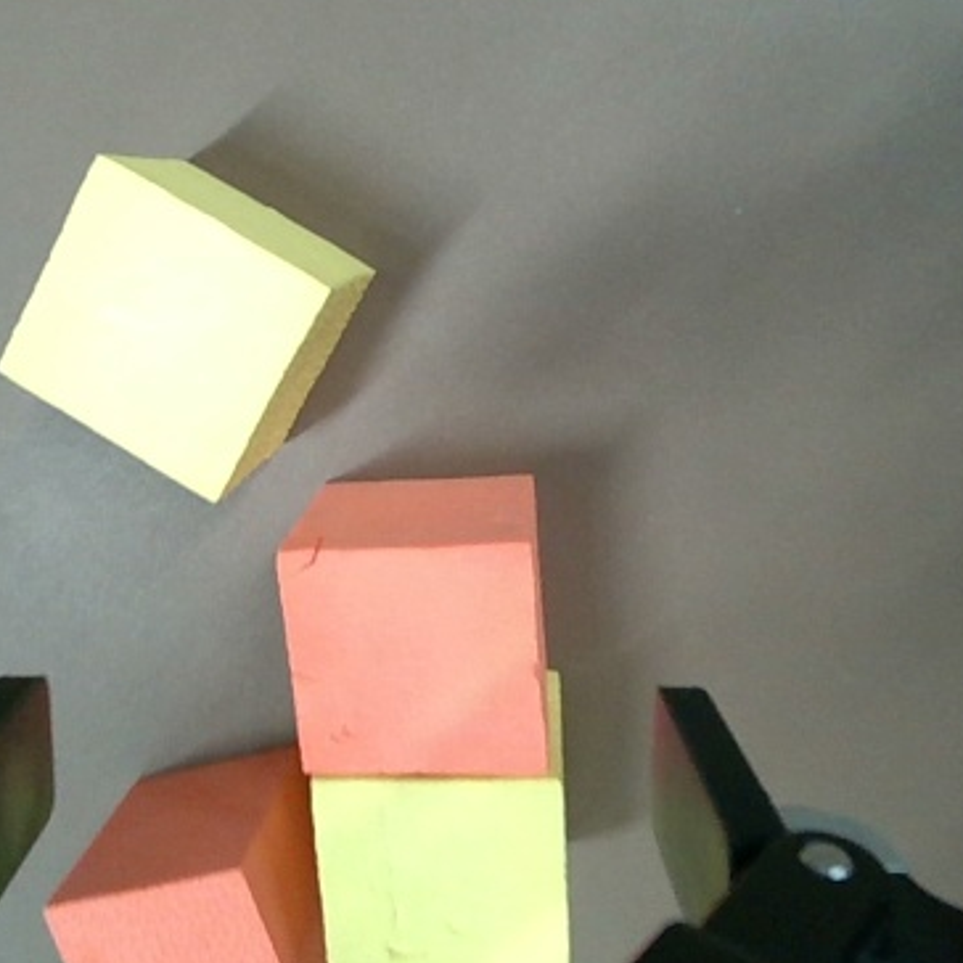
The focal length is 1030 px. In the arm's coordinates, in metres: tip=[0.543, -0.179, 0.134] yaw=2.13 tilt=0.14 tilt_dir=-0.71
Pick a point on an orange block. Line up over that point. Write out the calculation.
Orange block: at (406, 578)
Going straight down, the gripper lands at: (423, 565)
Error right in the image ≈ -0.004 m
Error up in the image ≈ -0.003 m
Image right, in the arm's axes = (cos(yaw), sin(yaw)) = (cos(2.13), sin(2.13)) = (-0.531, 0.848)
Image up, in the arm's axes = (-sin(yaw), cos(yaw)) = (-0.848, -0.531)
Move = error right · image right + error up · image up = -0.004 · (-0.531, 0.848) + (-0.003) · (-0.848, -0.531) = (0.005, -0.002) m
Goal = tip + move = (0.543, -0.179) + (0.005, -0.002) = (0.548, -0.181) m
Distance to move = √(0.005² + (-0.002)²) = 0.005 m
Lined up before moving (within 0.02 m)? 0.005 < 0.02, so yes
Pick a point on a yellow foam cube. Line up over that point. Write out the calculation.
Yellow foam cube: at (443, 871)
Going straight down, the gripper lands at: (423, 565)
Error right in the image ≈ 0.004 m
Error up in the image ≈ -0.083 m
Image right, in the arm's axes = (cos(yaw), sin(yaw)) = (cos(2.13), sin(2.13)) = (-0.531, 0.848)
Image up, in the arm's axes = (-sin(yaw), cos(yaw)) = (-0.848, -0.531)
Move = error right · image right + error up · image up = 0.004 · (-0.531, 0.848) + (-0.083) · (-0.848, -0.531) = (0.068, 0.047) m
Goal = tip + move = (0.543, -0.179) + (0.068, 0.047) = (0.611, -0.132) m
Distance to move = √(0.068² + 0.047²) = 0.083 m
Lined up before moving (within 0.02 m)? 0.083 ≥ 0.02, so no
